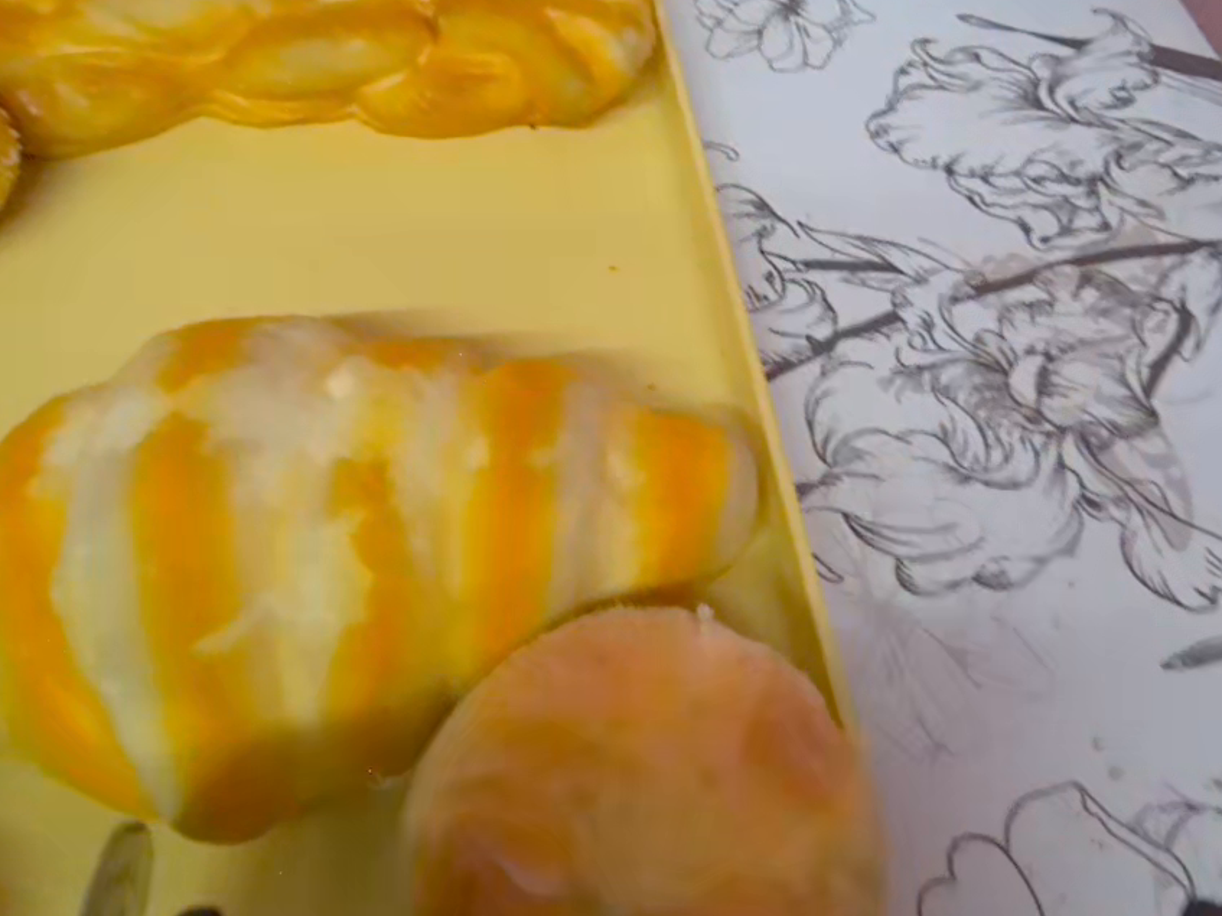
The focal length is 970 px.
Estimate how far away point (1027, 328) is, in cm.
23.6
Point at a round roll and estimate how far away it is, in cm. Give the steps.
Pixel: (642, 872)
Edge pixels: (408, 894), (882, 842)
Size in the image = sqrt((882 - 408)^2 + (894 - 842)^2) = 477 px
True size: about 6.5 cm
Depth = focal length * true size / size in the image = 970 * 6.5 / 477 = 13.2 cm
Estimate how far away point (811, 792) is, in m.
0.137
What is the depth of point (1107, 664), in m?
0.192
